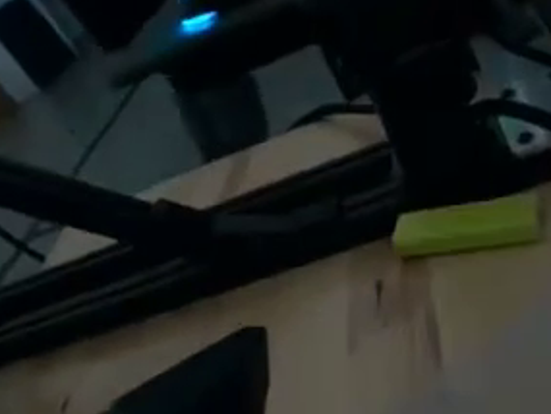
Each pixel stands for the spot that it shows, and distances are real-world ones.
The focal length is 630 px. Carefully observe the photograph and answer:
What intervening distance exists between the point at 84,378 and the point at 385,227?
0.203 m

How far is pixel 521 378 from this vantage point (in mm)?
236

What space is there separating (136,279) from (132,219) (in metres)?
0.061

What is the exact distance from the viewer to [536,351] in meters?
0.242

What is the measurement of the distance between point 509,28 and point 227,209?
228 mm

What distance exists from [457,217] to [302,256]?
9.8 centimetres

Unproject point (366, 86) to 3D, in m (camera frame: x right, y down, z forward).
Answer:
(0.047, -0.061, 0.319)

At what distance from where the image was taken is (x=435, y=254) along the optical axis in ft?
1.050

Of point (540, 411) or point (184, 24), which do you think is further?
point (184, 24)

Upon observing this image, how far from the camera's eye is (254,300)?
36.9 centimetres

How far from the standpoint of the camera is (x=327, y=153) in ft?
1.512

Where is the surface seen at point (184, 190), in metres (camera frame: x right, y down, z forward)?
(-0.072, -0.013, 0.535)

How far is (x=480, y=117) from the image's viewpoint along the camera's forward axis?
323mm

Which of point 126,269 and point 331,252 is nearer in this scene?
point 331,252

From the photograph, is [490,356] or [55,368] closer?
[490,356]

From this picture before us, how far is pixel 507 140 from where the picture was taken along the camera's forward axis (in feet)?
1.058

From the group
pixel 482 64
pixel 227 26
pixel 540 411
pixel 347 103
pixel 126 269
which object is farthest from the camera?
pixel 227 26

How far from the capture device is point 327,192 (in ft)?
1.301

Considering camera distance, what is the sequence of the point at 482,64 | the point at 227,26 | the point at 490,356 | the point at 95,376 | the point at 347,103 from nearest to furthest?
the point at 490,356, the point at 482,64, the point at 95,376, the point at 347,103, the point at 227,26

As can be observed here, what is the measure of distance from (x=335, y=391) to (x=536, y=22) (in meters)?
0.289

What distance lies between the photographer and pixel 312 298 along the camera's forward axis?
343 mm

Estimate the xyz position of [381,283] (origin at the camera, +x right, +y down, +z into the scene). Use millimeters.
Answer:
(56, 40, 324)

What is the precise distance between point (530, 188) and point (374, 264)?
0.309 ft
